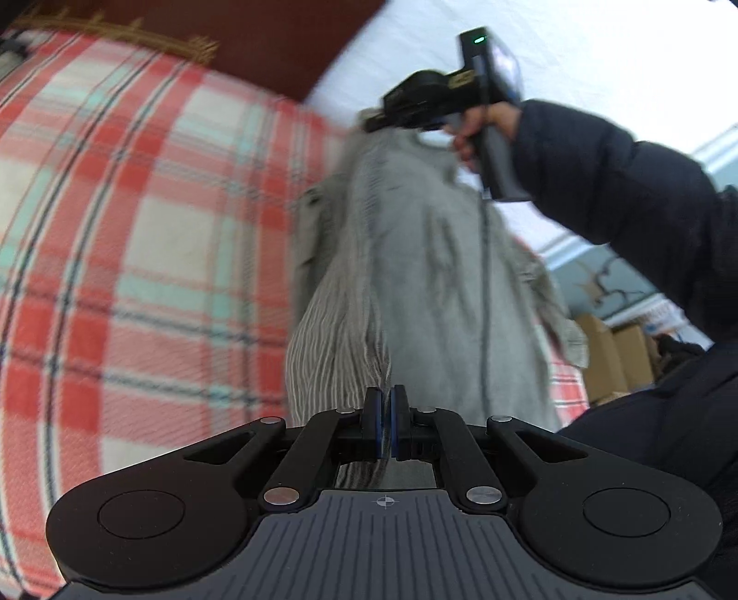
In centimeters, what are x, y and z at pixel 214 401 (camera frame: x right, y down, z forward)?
(-12.3, 6.8, 23.4)

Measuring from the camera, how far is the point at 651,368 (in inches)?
48.39

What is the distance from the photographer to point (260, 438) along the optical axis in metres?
0.081

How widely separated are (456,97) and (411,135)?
287 millimetres

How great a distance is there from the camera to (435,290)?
43.6 cm

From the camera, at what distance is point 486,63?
25.4 centimetres

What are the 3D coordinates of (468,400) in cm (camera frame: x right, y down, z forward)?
(10.8, 10.5, 38.6)

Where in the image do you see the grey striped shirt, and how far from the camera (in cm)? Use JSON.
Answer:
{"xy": [415, 259], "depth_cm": 44.0}

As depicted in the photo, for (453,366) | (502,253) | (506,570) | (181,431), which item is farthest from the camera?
(502,253)

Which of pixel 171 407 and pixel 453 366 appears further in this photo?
pixel 453 366

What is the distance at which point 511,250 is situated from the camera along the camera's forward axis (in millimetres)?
659

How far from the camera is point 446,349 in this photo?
0.401 m

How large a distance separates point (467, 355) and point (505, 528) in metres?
0.383

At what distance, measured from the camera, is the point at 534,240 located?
791 millimetres

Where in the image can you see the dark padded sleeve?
(614, 185)

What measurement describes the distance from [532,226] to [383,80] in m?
0.481

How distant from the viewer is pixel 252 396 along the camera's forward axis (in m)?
0.256

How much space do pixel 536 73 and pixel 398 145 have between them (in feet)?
0.950

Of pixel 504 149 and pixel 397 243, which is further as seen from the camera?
pixel 397 243
